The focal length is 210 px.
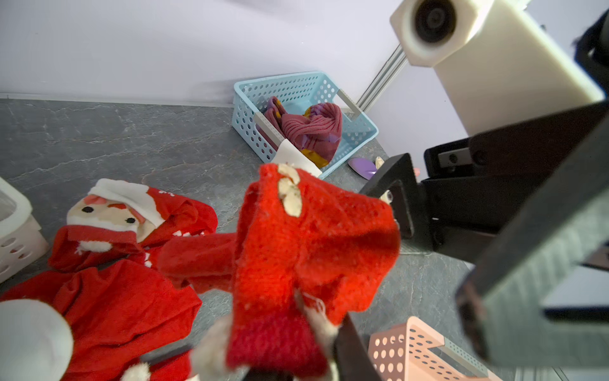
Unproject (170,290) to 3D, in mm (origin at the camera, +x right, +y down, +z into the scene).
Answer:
(-140, 99, 219)

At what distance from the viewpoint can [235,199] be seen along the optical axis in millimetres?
337

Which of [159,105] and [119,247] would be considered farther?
[159,105]

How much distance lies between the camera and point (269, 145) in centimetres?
36.6

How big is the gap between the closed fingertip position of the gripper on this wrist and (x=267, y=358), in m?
0.039

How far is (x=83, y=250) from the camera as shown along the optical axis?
21.2 centimetres

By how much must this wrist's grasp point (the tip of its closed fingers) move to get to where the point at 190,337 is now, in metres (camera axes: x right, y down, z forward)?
(-0.123, 0.097, 0.130)

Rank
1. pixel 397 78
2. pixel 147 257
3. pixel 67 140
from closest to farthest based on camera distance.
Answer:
pixel 147 257, pixel 67 140, pixel 397 78

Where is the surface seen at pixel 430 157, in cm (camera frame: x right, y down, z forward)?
(7.6, -1.7, 13.2)

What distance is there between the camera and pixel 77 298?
0.572 feet

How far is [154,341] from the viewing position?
0.637ft

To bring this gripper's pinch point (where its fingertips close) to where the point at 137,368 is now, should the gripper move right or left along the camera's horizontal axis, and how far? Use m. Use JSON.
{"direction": "left", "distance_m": 0.145}

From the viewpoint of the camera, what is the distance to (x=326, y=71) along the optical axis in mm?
567

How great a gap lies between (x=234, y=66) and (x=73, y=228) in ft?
1.147

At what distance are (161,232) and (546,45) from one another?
1.035 ft

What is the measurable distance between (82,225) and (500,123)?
1.046 feet

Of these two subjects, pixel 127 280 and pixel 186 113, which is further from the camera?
pixel 186 113

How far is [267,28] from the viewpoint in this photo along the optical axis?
0.399 meters

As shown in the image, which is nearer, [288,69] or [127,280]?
[127,280]

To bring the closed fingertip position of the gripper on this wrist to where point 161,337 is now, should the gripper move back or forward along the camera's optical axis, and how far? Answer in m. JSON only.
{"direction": "forward", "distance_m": 0.103}

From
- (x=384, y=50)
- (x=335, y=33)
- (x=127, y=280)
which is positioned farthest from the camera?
(x=384, y=50)

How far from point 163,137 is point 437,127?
66.1cm

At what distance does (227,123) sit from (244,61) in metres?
0.120

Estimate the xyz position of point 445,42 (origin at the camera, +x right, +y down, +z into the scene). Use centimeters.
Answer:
(5.3, -5.2, 8.2)

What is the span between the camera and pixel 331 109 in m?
0.432

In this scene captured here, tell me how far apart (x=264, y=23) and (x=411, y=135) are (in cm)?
50.4

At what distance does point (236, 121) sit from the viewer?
1.305ft
